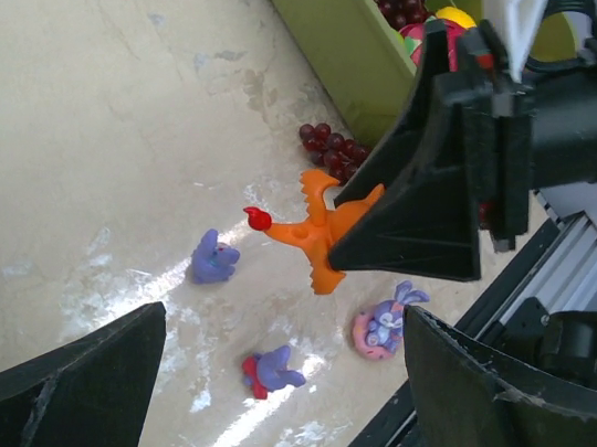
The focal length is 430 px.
Compare the depth of the spot at 287,146 and the spot at 590,226; which is closer to the camera?
a. the spot at 287,146
b. the spot at 590,226
-> a. the spot at 287,146
how far away is the spot at 431,246 from the camera in this shot
a. 21.6cm
b. 14.6cm
c. 9.8cm
-> a. 21.6cm
Checking: how far is the spot at 243,421 from my camera right now?
a. 42.2cm
b. 28.9cm
c. 61.6cm
-> a. 42.2cm
I want to know how far the spot at 300,275 is from the camera.
a. 492.1cm
b. 48.9cm
c. 105.6cm
d. 227.9cm
-> b. 48.9cm
How far is it from the spot at 300,275 over to the spot at 590,226?
a. 100.8cm
b. 50.1cm
-> b. 50.1cm
I'd like the distance from the camera to the spot at 207,411.
a. 41.4cm
b. 25.8cm
c. 66.4cm
-> a. 41.4cm
Estimate how far the spot at 431,246 lies from the spot at 276,301 in the physical scene.
a. 59.6cm
b. 28.0cm
c. 40.9cm
-> b. 28.0cm
